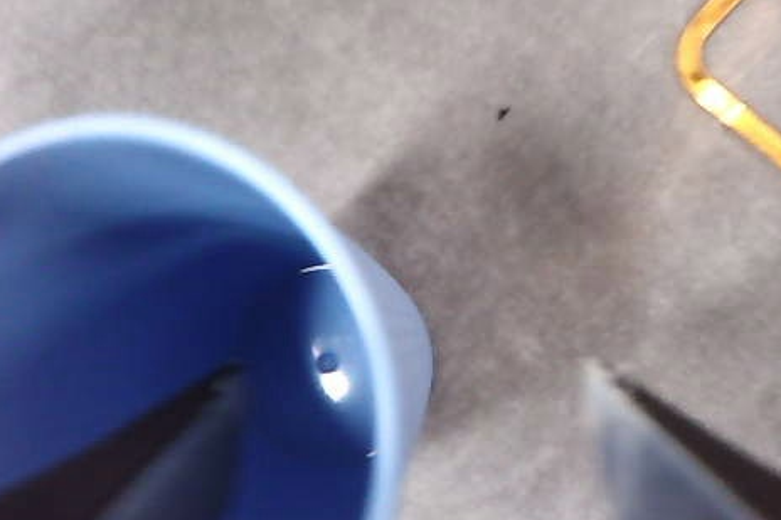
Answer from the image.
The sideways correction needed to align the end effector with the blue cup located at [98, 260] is 0.061 m to the left.
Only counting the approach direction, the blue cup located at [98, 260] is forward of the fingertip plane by 0.015 m.
